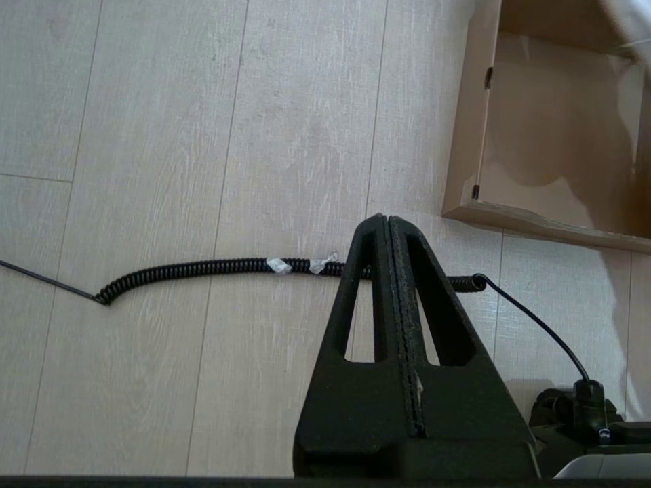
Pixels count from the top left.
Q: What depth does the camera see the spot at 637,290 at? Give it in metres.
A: The camera is 0.642 m from the spot at 637,290.
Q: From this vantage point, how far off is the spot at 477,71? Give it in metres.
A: Looks like 0.601 m.
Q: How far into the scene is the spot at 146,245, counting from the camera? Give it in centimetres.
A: Roughly 64.6 cm from the viewpoint.
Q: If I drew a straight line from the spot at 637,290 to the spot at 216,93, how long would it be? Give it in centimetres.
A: They're about 70.2 cm apart.
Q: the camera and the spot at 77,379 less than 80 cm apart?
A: yes
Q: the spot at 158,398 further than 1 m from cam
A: no
